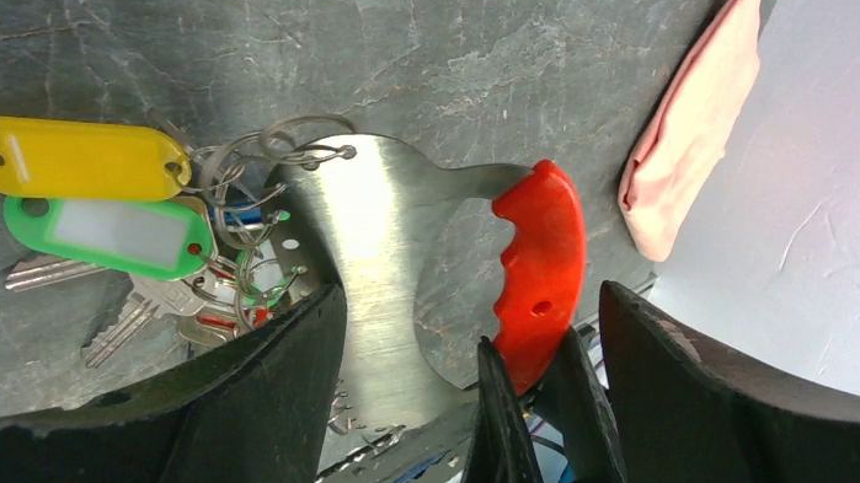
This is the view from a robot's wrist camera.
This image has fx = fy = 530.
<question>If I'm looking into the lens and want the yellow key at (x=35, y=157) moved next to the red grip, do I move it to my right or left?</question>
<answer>left</answer>
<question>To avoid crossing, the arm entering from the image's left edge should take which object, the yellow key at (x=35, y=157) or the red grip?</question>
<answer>the yellow key</answer>
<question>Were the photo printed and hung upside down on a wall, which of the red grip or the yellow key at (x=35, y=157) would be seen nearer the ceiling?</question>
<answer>the red grip</answer>
